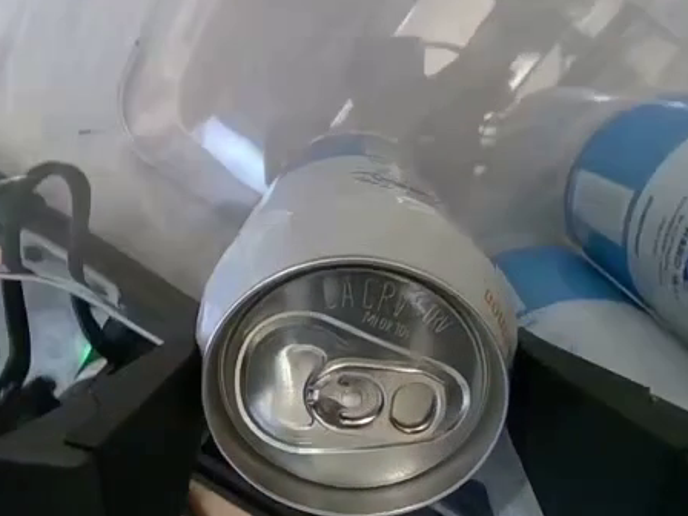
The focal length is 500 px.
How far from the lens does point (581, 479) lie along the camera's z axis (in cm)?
7.9

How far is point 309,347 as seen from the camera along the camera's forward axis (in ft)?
0.261

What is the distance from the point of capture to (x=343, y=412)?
0.269ft

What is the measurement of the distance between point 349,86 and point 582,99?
0.084 m

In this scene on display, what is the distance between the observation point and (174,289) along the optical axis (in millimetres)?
232

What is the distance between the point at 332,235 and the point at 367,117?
126 mm

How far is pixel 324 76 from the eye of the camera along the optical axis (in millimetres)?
192

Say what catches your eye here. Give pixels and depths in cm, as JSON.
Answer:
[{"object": "silver can", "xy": [349, 370], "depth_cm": 8.0}]

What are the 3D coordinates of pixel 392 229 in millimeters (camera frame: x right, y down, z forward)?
(8, -5, 81)

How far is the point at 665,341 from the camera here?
0.126 m

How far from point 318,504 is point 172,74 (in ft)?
0.571

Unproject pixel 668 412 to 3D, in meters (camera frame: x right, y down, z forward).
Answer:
(0.045, 0.022, 0.071)

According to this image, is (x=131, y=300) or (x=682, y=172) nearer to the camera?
(x=682, y=172)

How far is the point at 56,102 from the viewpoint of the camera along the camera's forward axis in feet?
0.670

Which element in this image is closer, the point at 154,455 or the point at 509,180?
the point at 154,455

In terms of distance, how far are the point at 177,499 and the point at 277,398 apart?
0.085 feet

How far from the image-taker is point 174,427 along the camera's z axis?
81 millimetres
